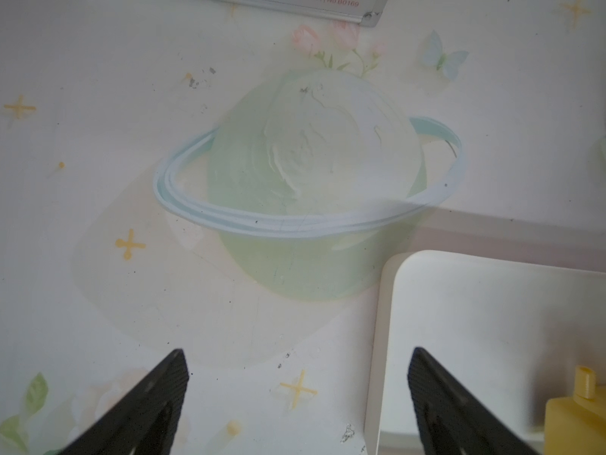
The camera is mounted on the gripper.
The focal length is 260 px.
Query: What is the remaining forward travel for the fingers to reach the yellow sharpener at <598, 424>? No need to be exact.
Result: about 5 centimeters
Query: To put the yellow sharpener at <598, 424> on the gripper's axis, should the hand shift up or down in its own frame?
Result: down
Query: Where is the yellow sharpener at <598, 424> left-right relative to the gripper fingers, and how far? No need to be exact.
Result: right 23 centimeters
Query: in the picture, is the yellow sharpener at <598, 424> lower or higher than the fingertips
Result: lower
